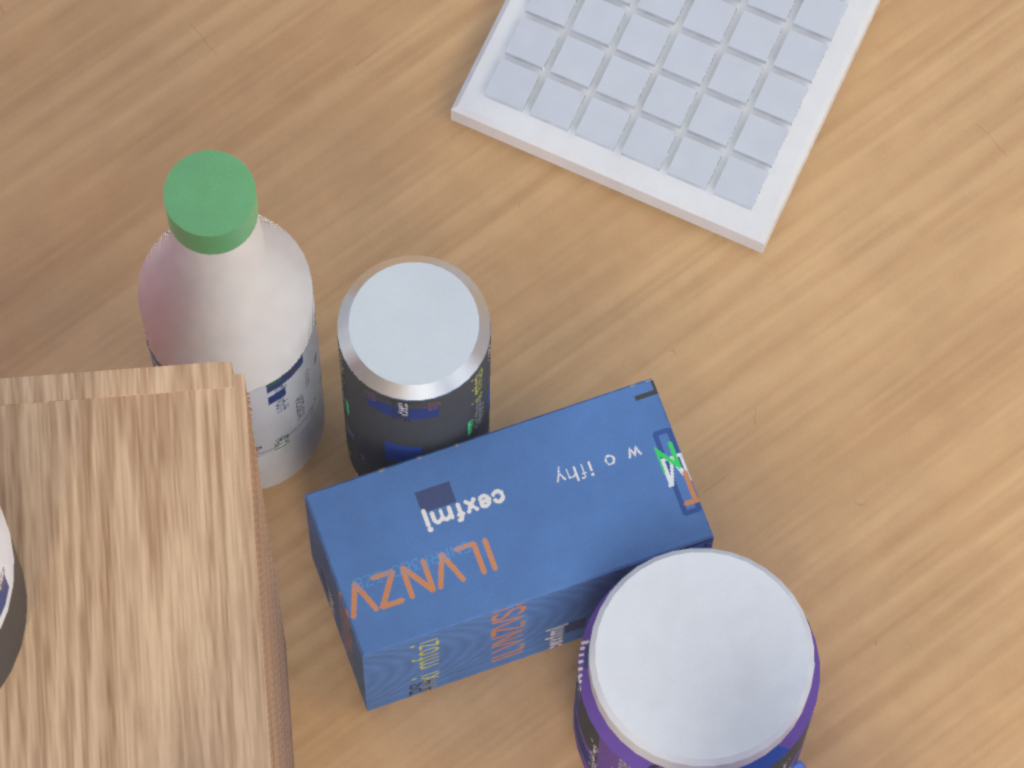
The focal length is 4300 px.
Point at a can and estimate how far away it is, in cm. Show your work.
Position in the image: (412, 361)
Endpoints: (340, 369), (490, 356)
Apparent span = √((490 − 340)² + (369 − 356)²) = 151 px
True span ≈ 5.2 cm
Depth = focal length × true span / apparent span = 4300 × 5.2 / 151 = 148.1 cm
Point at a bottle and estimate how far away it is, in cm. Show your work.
Position in the image: (237, 305)
Endpoints: (144, 329), (314, 310)
Apparent span = √((314 − 144)² + (329 − 310)²) = 171 px
True span ≈ 5.8 cm
Depth = focal length × true span / apparent span = 4300 × 5.8 / 171 = 145.8 cm
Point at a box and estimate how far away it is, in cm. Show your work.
Position in the image: (499, 540)
Endpoints: (329, 605), (691, 481)
Apparent span = √((691 − 329)² + (605 − 481)²) = 383 px
True span ≈ 13.9 cm
Depth = focal length × true span / apparent span = 4300 × 13.9 / 383 = 156.1 cm
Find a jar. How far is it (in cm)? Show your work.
Position in the image: (696, 668)
Endpoints: (578, 658), (818, 658)
Apparent span = 818 − 578 = 240 px
True span ≈ 8.4 cm
Depth = focal length × true span / apparent span = 4300 × 8.4 / 240 = 150.5 cm
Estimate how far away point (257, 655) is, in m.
1.26
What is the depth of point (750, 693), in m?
1.48
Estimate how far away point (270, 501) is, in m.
1.60
